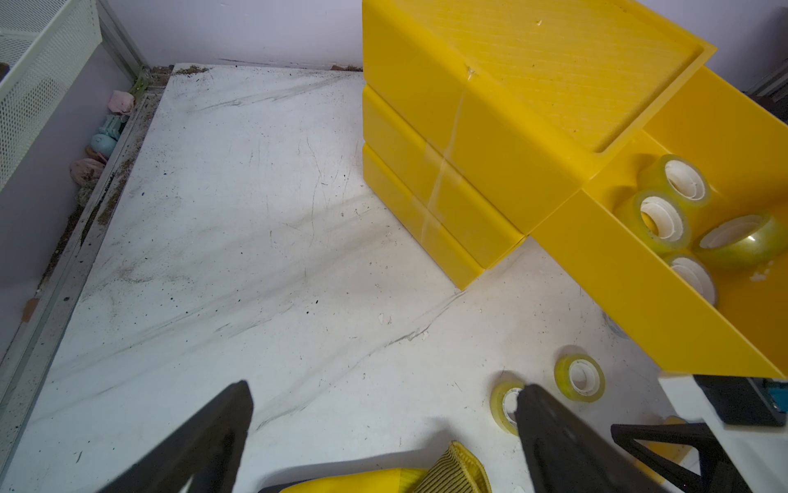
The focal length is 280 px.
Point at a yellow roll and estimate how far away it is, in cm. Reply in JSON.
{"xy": [578, 372], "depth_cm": 32.4}
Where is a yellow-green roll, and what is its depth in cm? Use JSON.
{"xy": [671, 175], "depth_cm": 24.0}
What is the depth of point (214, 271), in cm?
34.1
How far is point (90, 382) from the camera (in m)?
0.285
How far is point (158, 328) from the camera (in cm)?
31.1
